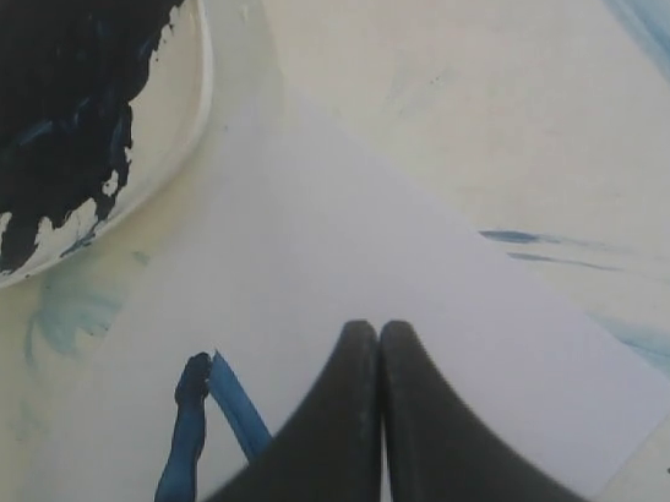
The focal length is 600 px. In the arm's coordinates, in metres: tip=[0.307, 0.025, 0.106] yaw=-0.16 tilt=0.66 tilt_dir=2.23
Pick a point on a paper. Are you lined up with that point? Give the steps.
Paper: at (306, 239)
Spot straight below the gripper: (503, 328)
Error right in the image ~ -0.081 m
Error up in the image ~ 0.030 m
Image right, in the arm's axes = (cos(yaw), sin(yaw)) = (cos(-0.16), sin(-0.16)) = (0.987, -0.159)
Image up, in the arm's axes = (-sin(yaw), cos(yaw)) = (0.159, 0.987)
Move = error right * image right + error up * image up = -0.081 * (0.987, -0.159) + 0.030 * (0.159, 0.987) = (-0.075, 0.042) m
Target = tip + move = (0.307, 0.025) + (-0.075, 0.042) = (0.232, 0.067) m
Length of the move = sqrt((-0.075)**2 + 0.042**2) = 0.086 m
Lined up (within 0.02 m)? 0.086 >= 0.02, so no
